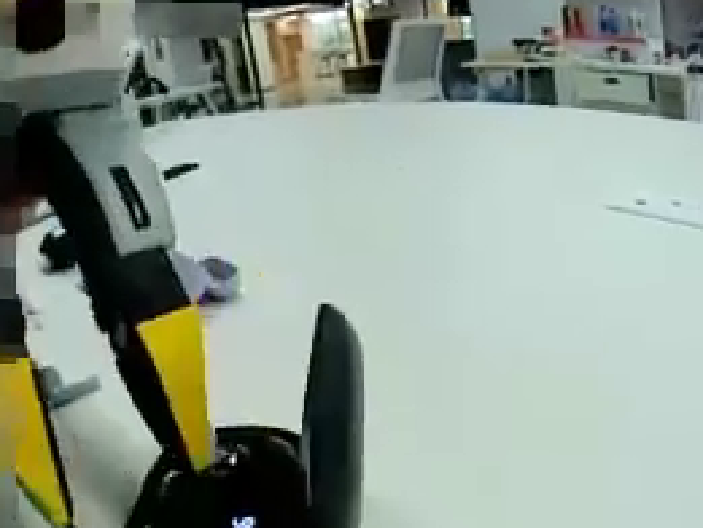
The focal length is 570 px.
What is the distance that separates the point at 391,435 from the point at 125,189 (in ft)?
0.424

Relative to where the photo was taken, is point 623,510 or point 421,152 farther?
point 421,152

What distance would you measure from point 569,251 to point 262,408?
0.230 metres

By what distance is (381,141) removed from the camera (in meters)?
0.787

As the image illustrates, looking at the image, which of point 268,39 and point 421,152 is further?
point 268,39

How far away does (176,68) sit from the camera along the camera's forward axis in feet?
17.402

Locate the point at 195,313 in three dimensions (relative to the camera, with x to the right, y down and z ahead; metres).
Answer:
(-0.046, 0.014, 0.165)

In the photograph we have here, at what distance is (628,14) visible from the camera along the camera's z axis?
3.200 m

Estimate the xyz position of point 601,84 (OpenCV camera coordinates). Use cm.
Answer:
(127.2, -93.3, 259.1)

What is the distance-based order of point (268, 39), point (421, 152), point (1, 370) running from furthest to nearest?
point (268, 39)
point (421, 152)
point (1, 370)

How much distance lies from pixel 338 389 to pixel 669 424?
0.495ft

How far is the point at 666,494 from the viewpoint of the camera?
0.519 ft

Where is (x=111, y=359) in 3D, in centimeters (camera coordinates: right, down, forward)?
(-12.9, 5.0, 28.4)

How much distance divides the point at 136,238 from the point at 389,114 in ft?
3.086

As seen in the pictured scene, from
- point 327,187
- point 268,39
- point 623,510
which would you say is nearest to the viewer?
point 623,510

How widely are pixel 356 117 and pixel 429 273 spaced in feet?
2.568

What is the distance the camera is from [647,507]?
15.4cm

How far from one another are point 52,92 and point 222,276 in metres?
0.194

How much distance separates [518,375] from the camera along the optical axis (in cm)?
23.3

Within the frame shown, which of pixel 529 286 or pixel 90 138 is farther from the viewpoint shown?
pixel 529 286

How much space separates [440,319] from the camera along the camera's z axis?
288 millimetres

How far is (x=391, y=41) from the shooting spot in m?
2.282

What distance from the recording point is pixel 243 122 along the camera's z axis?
126.2 centimetres
